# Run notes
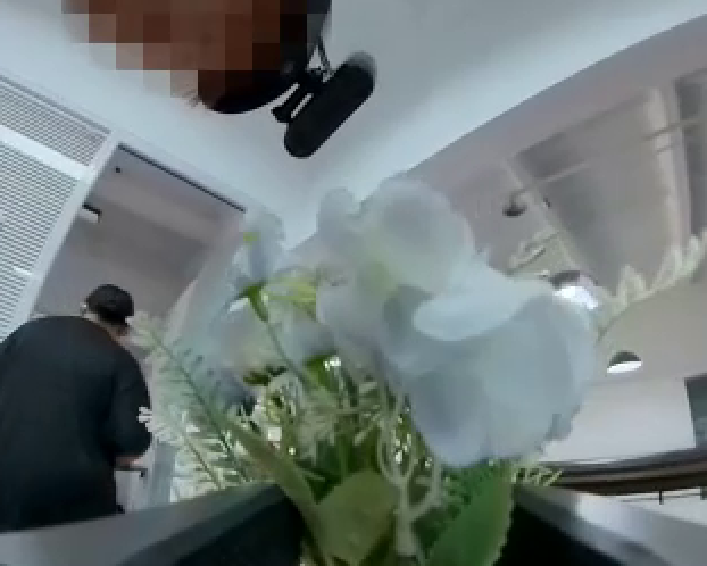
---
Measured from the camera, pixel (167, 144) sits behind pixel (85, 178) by 1.1 feet.
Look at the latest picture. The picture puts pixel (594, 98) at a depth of 2.9 feet.
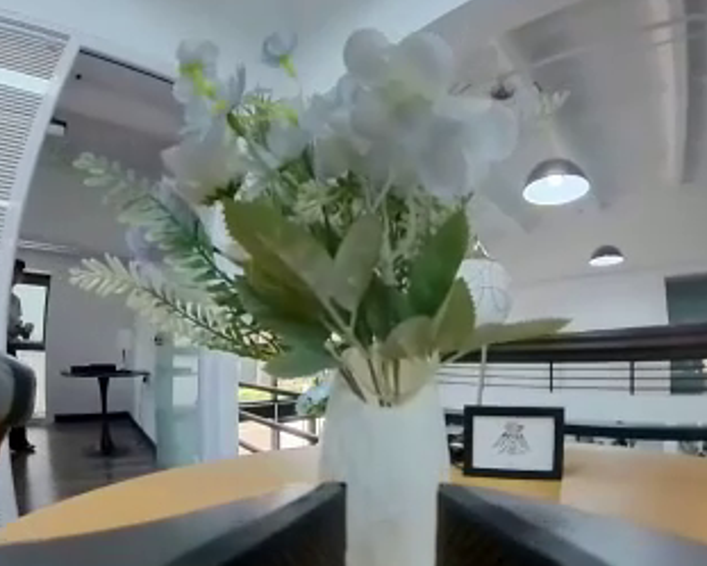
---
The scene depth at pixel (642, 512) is 0.9 feet.
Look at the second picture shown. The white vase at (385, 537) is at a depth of 0.4 feet.
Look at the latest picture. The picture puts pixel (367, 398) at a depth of 0.5 feet.
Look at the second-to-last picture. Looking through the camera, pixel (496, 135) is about 3.6 feet away.
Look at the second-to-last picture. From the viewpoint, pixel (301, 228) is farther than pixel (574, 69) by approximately 3.3 feet.
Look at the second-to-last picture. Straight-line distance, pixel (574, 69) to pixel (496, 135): 1.1 feet.
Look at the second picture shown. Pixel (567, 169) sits 6.4 feet from the camera.
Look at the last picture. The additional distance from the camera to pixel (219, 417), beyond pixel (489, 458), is 3.4 feet.
